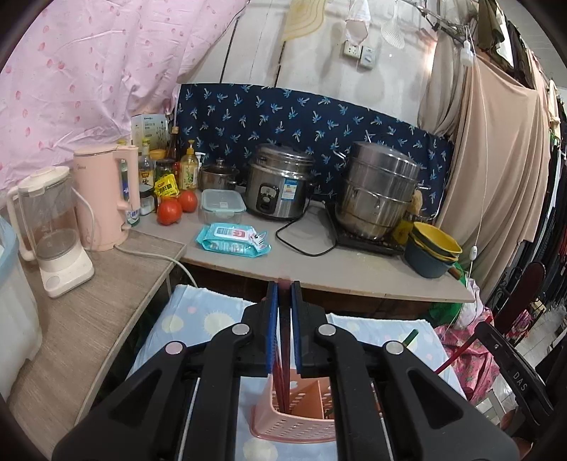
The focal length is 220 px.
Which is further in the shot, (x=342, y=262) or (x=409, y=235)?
(x=409, y=235)

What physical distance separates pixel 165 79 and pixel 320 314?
102.6cm

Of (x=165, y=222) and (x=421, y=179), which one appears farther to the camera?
(x=421, y=179)

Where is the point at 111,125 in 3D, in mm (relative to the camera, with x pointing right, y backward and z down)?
(-588, -503, -358)

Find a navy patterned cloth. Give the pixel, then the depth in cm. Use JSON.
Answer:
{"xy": [301, 116], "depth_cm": 88.6}

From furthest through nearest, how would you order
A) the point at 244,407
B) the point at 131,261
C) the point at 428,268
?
the point at 428,268 > the point at 131,261 > the point at 244,407

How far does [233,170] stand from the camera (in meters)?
0.931

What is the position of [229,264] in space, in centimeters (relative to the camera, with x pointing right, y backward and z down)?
(-14.0, -53.6, 8.8)

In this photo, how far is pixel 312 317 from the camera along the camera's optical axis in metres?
0.090

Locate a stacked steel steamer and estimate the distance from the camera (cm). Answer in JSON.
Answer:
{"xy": [377, 191], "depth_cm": 65.7}

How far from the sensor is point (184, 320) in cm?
36.5

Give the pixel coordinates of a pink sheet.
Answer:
[71, 70]

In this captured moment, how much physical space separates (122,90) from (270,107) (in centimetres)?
64.3

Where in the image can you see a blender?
(53, 230)

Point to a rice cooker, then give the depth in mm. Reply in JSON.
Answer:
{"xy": [278, 184], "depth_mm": 738}

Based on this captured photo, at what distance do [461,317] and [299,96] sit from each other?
1245mm

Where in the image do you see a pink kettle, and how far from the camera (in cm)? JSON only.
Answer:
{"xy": [105, 198], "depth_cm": 36.6}

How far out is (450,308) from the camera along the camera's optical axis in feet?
2.356

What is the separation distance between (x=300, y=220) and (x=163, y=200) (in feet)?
1.719

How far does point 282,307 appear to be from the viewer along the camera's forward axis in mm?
112

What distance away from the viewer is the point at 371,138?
2.986 feet

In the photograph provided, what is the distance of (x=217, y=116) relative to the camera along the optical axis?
2.971 feet

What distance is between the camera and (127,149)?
357 millimetres
